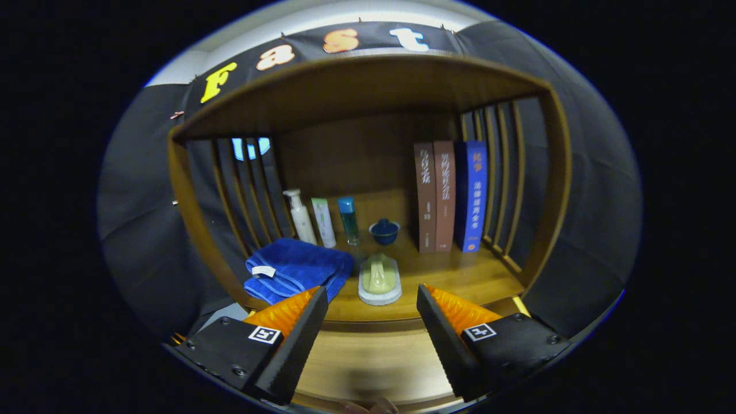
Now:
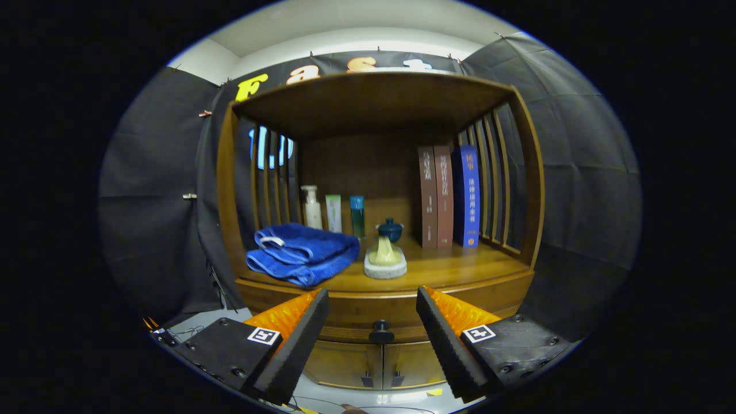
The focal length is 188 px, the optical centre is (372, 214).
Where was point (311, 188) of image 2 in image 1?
[294, 194]
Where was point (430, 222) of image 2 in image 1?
[428, 228]
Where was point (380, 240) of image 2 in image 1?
[373, 265]
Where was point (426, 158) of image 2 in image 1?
[425, 158]
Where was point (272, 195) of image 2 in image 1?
[253, 209]
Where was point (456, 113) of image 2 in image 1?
[461, 98]
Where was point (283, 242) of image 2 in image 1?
[274, 272]
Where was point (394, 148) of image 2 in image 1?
[384, 133]
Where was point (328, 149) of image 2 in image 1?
[307, 139]
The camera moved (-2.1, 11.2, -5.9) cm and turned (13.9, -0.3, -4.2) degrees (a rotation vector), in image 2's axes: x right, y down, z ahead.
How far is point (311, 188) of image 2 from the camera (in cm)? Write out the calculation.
Match in image 1: (294, 194)
Lens distortion: small
Without the rotation = (294, 194) rotated by (-13.9, 0.3, 4.2) degrees = (295, 234)
Disparity in y = 234 - 188 = 46 px
Pixels from centre = 234 - 214 = 20 px
Depth = (focal length * move down - pixels from centre * move ahead) / disparity = (188 * 11.2 - 20 * (-5.9)) / 46 = (2105.6 - (-118)) / 46 = 2223.6 / 46 = 48.3 cm
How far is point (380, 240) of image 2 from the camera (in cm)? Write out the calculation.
Match in image 1: (373, 265)
Lens distortion: too large to triangulate
Depth ≈ 32.5 cm
